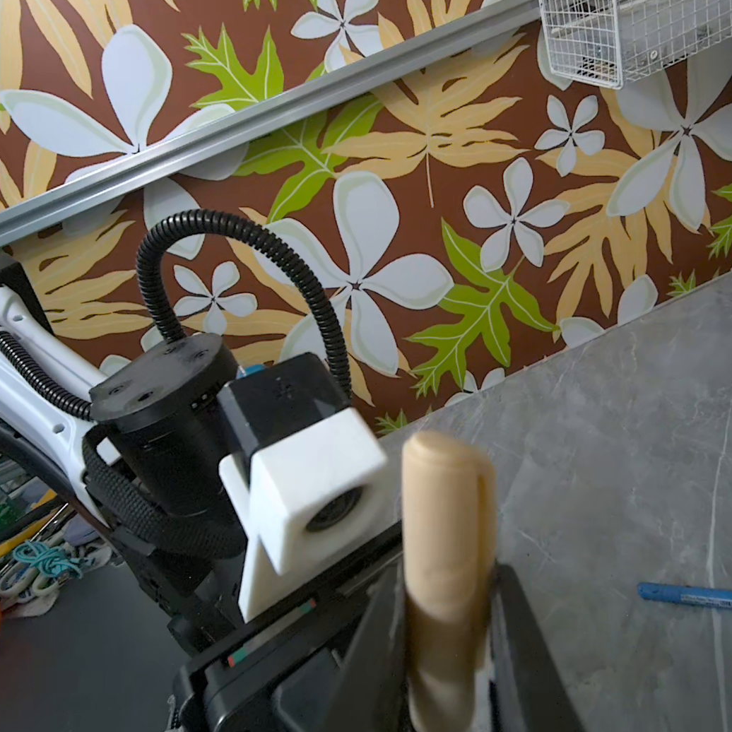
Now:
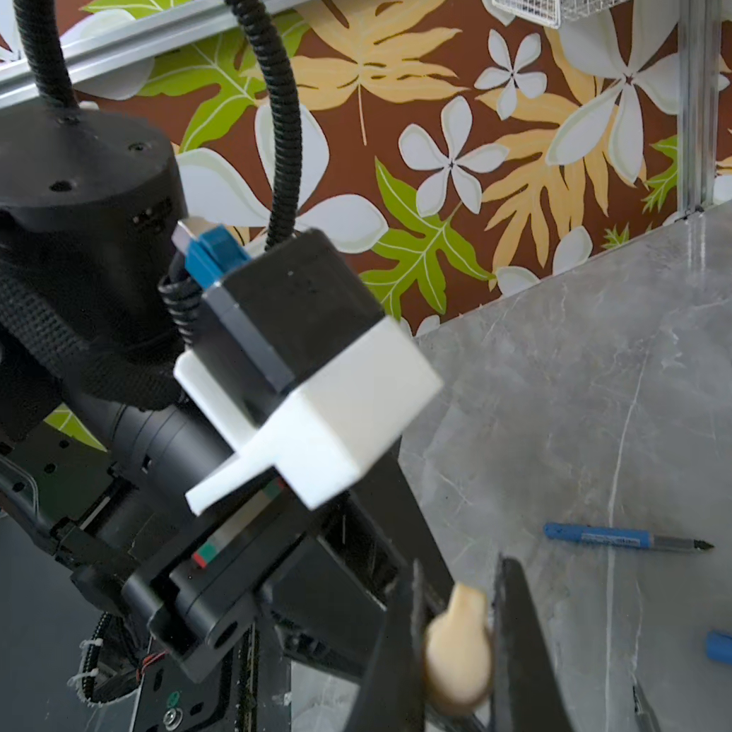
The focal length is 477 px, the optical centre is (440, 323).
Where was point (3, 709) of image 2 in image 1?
out of view
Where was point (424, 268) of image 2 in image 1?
[488, 322]
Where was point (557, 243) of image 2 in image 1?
[621, 292]
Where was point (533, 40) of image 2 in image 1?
[590, 101]
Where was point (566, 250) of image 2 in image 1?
[630, 299]
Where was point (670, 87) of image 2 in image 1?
[729, 135]
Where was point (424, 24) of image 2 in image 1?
[487, 95]
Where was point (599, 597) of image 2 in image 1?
[708, 666]
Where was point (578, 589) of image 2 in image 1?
[683, 657]
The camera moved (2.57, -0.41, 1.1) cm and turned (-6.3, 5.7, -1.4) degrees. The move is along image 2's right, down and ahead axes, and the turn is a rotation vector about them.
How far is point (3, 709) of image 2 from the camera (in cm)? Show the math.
Same point in image 1: out of view, so can't triangulate
Depth by eye ≈ 40.9 cm
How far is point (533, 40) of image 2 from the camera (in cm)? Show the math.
Same point in image 1: (590, 101)
Lens distortion: small, but non-square pixels can throw off triangulation
Depth by eye ≈ 59.6 cm
